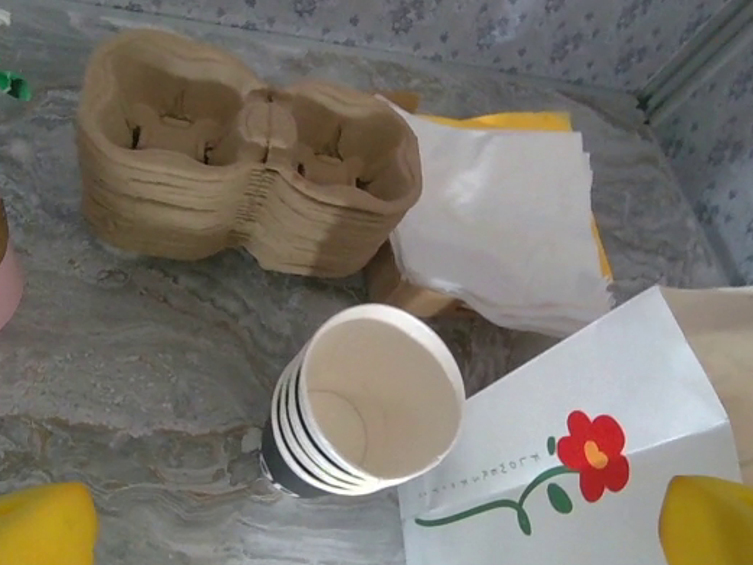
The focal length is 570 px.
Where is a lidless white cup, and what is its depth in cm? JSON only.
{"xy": [370, 398], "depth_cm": 36.5}
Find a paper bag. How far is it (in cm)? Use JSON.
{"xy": [541, 506], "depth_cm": 27.5}
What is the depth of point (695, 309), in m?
0.232
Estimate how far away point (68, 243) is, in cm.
41.7
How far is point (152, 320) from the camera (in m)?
0.414
